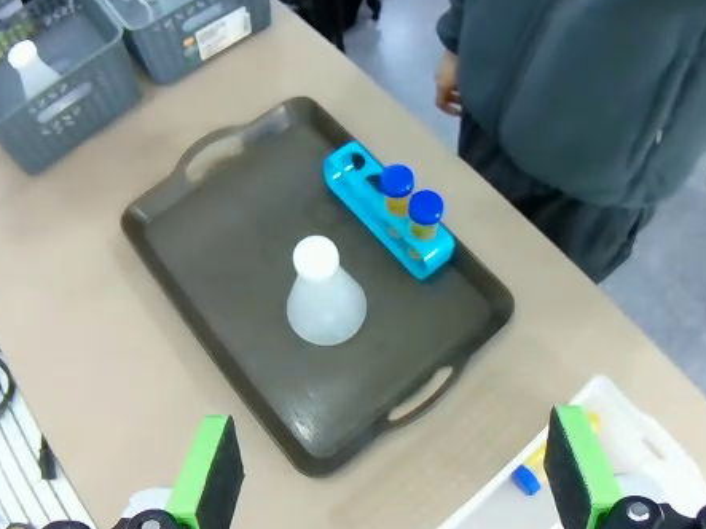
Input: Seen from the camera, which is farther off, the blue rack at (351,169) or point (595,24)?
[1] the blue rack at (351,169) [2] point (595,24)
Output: 1
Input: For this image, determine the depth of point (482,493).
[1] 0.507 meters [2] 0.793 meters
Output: 1
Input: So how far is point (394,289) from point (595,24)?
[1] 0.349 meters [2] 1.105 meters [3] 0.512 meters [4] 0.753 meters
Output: 1
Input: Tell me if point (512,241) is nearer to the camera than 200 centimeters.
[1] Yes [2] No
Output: 1
